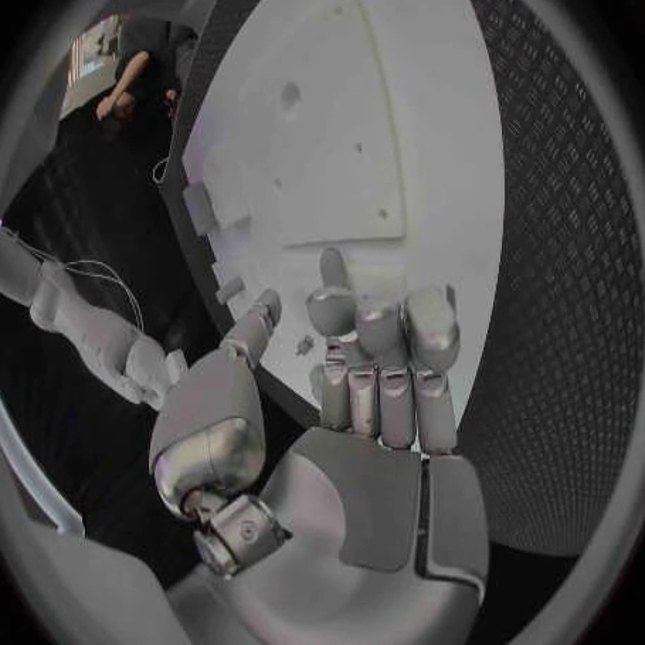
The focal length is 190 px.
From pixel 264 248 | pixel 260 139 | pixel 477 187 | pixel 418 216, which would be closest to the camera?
pixel 477 187

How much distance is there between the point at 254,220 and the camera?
178 millimetres

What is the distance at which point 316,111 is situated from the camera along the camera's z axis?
0.273 feet

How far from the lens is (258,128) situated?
116mm

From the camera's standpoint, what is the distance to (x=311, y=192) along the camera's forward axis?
0.113 metres

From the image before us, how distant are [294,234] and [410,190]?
0.294 ft

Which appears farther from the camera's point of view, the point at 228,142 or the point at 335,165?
the point at 228,142

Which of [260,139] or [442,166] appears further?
[260,139]

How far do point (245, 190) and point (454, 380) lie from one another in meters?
0.223

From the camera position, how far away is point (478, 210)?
65mm

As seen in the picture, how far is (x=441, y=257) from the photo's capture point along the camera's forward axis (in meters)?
0.088

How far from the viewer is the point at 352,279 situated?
0.129 meters

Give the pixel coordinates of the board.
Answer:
[403, 107]

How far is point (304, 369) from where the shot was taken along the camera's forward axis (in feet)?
0.897

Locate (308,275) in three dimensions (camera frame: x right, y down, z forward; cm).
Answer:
(-1.2, -3.1, 15.8)

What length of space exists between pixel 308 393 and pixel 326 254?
0.229 meters

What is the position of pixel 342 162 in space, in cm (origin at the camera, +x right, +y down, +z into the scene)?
(1.1, -6.9, 9.0)

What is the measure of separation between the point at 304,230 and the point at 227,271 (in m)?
0.188
